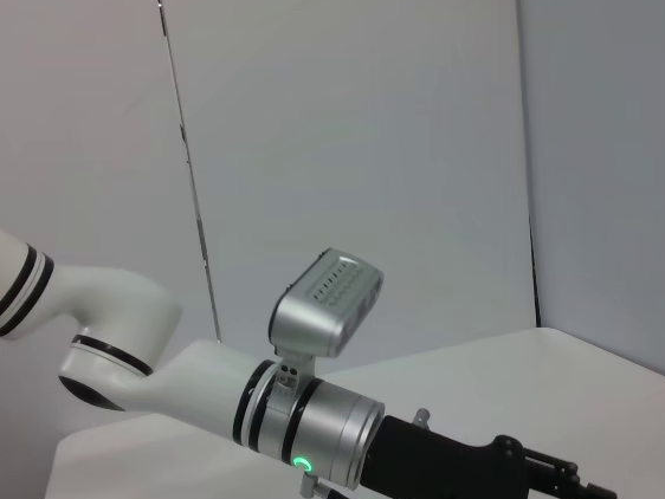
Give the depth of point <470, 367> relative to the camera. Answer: 822 mm, roughly.
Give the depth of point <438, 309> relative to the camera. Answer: 890 mm, roughly.
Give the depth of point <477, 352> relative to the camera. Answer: 869 mm, roughly.
